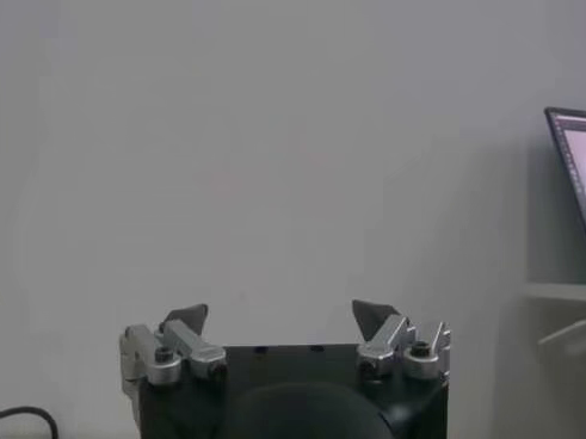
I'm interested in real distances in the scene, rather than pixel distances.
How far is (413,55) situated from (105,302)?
0.537 metres

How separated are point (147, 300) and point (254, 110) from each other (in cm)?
28.5

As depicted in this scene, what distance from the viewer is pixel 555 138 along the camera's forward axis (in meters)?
0.547

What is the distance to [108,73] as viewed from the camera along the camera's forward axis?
502mm

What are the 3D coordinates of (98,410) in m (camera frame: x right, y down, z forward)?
(-0.241, 0.237, 0.467)

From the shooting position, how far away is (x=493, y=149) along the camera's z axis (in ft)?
1.890

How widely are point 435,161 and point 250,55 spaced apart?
0.295m

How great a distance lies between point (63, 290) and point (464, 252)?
531 millimetres

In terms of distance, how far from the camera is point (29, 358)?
18.10 inches

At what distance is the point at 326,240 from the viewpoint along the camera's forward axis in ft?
1.728

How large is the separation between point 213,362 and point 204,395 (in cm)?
1.3

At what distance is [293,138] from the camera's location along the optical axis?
53.3cm

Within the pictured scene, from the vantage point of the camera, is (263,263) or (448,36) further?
(448,36)

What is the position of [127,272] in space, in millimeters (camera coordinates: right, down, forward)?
(-210, 67, 485)

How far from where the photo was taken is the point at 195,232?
50.2cm

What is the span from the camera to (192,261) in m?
0.498

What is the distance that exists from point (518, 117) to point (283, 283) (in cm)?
41.7

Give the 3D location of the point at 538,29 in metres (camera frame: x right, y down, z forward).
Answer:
(0.366, -0.284, 0.608)

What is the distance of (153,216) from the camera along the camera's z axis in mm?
495

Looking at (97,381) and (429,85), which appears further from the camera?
(429,85)
